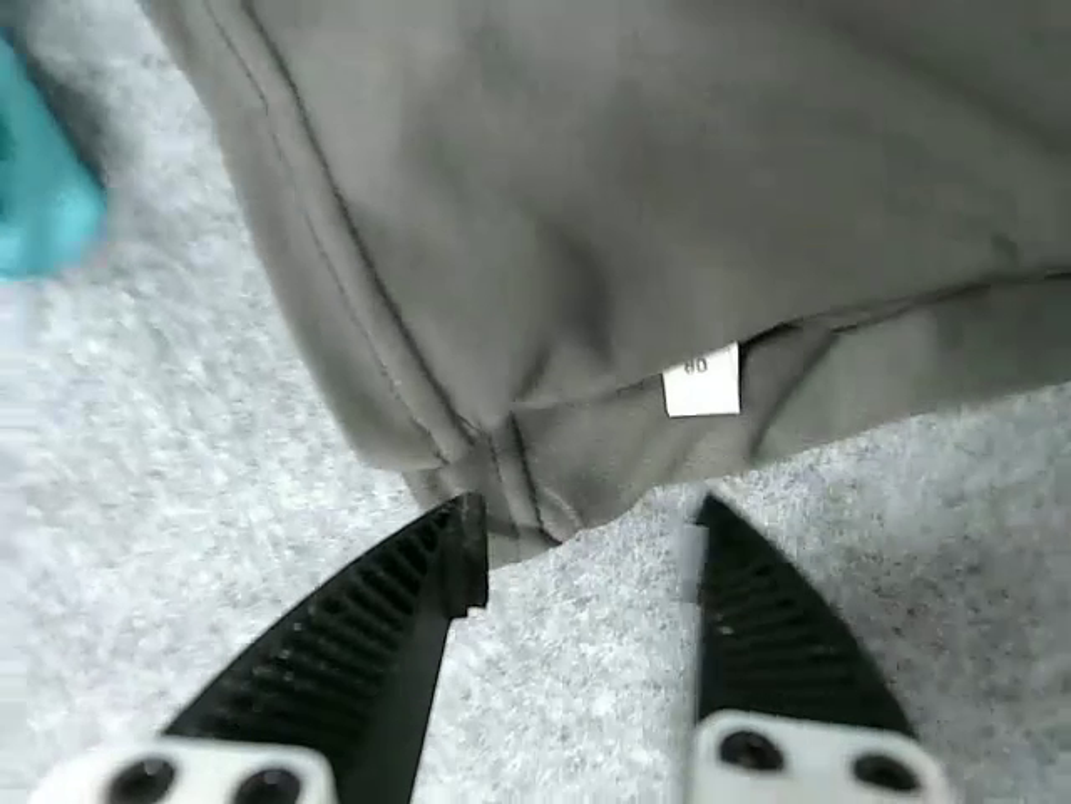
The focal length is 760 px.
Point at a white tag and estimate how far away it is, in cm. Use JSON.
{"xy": [700, 382], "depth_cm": 16.9}
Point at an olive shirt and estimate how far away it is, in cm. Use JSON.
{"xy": [586, 201], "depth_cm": 16.1}
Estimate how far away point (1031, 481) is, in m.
0.169
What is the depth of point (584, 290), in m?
0.166
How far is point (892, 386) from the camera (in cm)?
16.6
